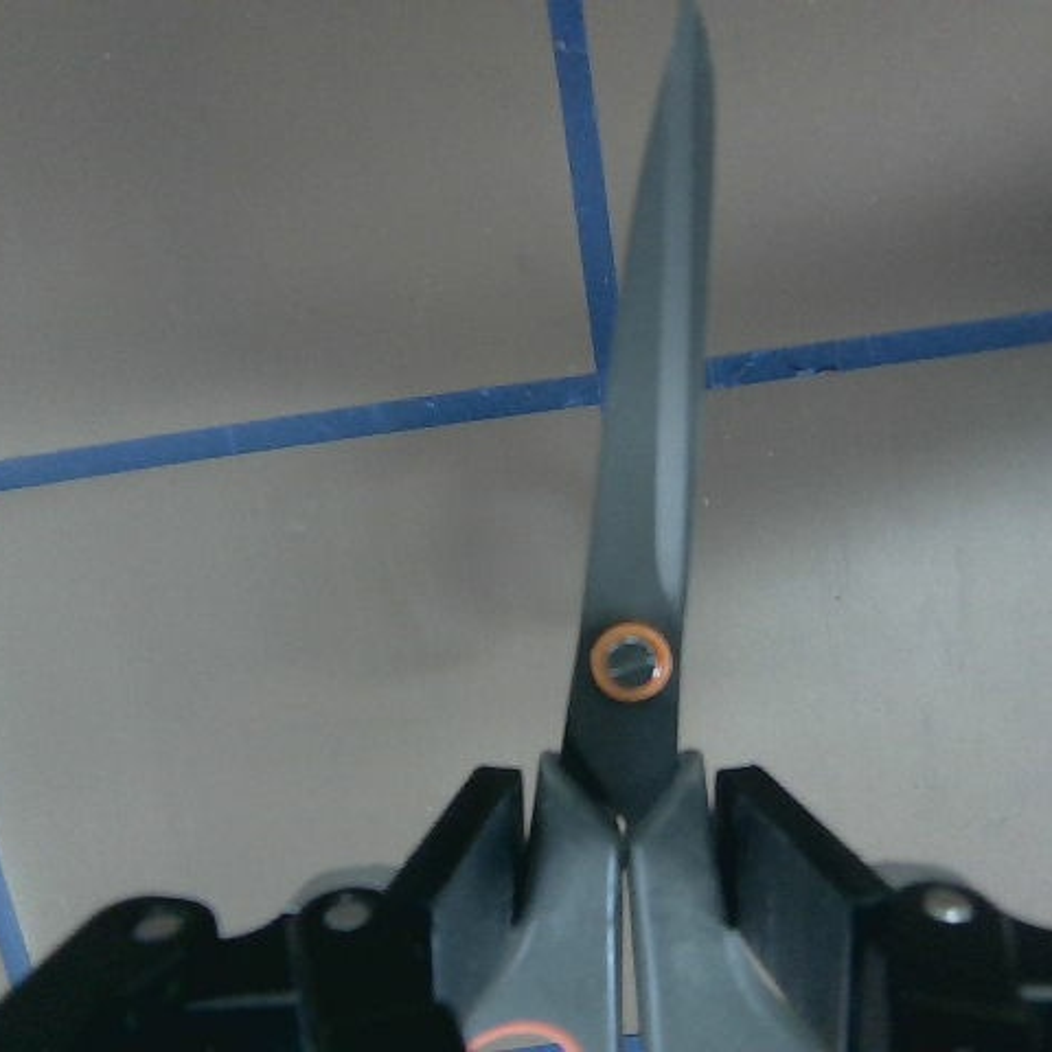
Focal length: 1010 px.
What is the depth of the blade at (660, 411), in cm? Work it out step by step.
Real span ≈ 1.3 cm
Edges: (602, 408), (696, 414)
Span in pixels = sqrt((696 - 602)^2 + (414 - 408)^2) = 94 px
Depth = focal length * real span / span in pixels = 1010 * 1.3 / 94 = 14.0 cm
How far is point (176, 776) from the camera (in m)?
0.35
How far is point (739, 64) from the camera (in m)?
0.30
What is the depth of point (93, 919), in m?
0.10
